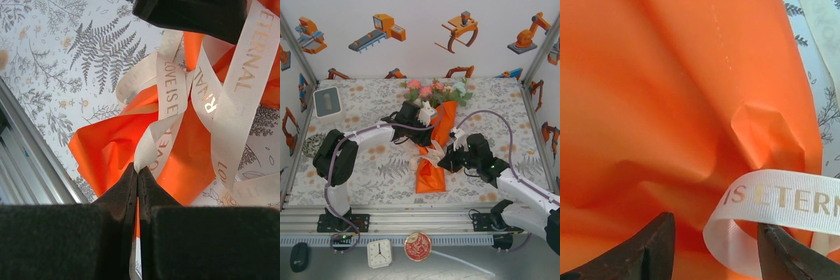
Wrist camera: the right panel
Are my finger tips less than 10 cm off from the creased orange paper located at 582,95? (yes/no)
yes
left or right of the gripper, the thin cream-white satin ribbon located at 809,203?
right
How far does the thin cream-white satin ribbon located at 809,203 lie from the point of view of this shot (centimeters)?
approx. 13 cm
